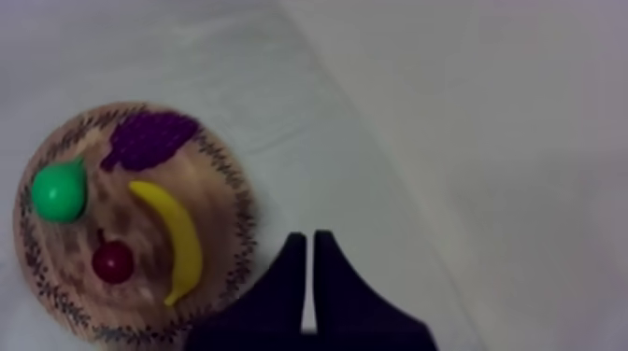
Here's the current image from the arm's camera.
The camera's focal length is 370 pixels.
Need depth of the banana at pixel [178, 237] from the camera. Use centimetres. Approximately 36.7 cm.
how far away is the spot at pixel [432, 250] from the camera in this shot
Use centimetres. Depth: 55.0 cm.
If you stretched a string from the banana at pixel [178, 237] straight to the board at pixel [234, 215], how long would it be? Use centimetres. Just about 7.8 cm.
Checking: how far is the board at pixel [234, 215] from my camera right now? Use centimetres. 42.5 cm from the camera.
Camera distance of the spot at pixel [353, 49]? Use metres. The spot at pixel [353, 49] sits about 0.545 m away.
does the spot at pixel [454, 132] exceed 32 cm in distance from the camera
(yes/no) Yes
